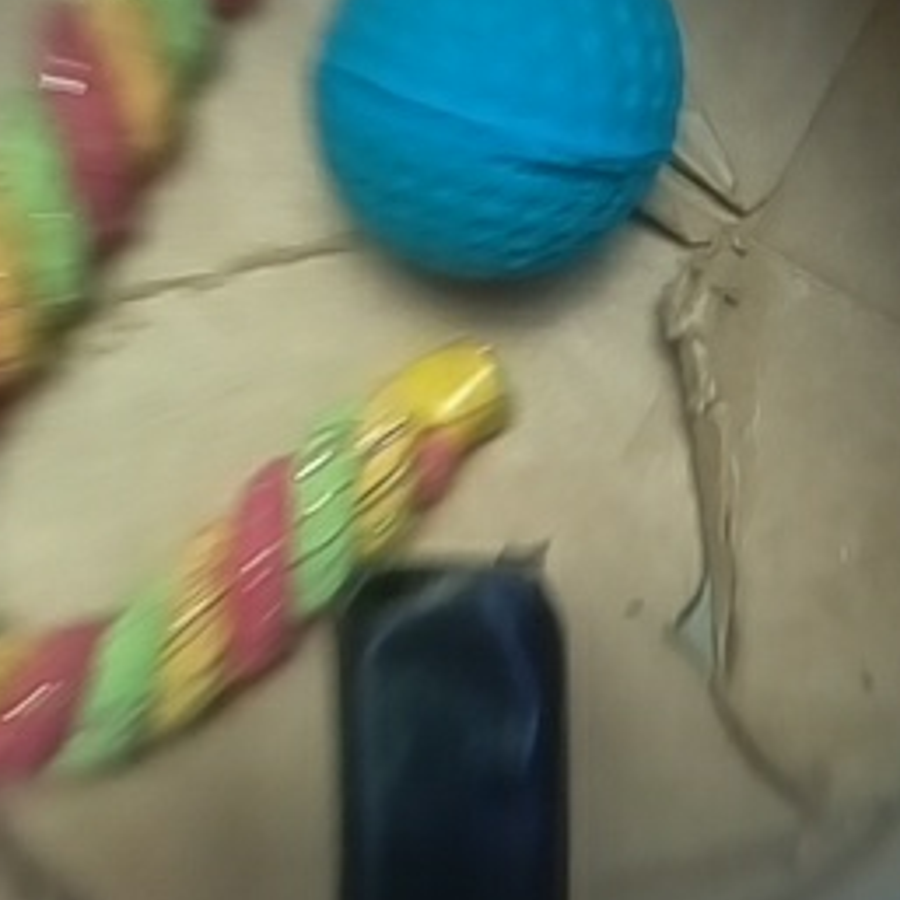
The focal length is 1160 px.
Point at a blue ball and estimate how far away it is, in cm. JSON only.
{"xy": [499, 85], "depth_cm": 11.3}
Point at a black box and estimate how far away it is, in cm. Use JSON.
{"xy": [457, 793], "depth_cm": 11.4}
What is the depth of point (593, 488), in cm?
14.7
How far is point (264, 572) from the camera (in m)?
0.14
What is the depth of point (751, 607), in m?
0.15
